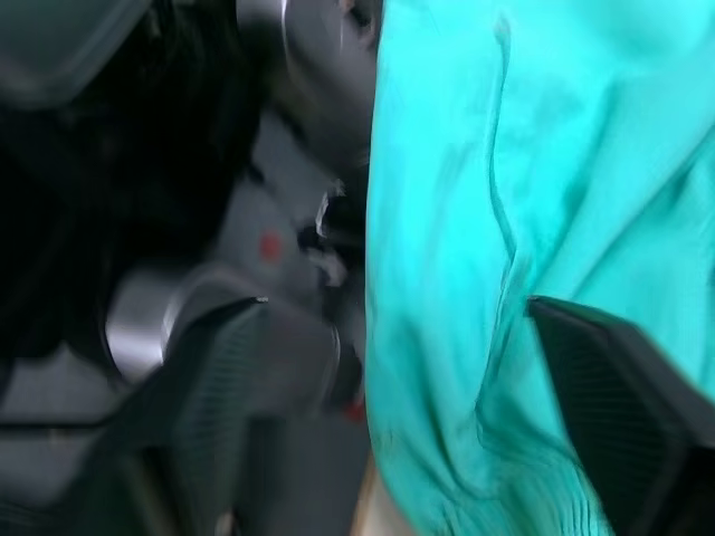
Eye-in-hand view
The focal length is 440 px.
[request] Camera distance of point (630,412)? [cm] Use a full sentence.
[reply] In camera coordinates, point (630,412) has a depth of 7.0 cm.
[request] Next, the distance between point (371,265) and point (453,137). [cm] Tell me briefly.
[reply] Straight-line distance, point (371,265) to point (453,137): 4.6 cm.
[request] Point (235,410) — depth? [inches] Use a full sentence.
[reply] The camera sees point (235,410) at a depth of 3.4 in.
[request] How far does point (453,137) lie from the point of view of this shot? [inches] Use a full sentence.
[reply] The camera sees point (453,137) at a depth of 5.2 in.
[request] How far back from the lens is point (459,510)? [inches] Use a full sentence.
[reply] Measured from the camera, point (459,510) is 4.4 in away.
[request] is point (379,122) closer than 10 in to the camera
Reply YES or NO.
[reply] YES
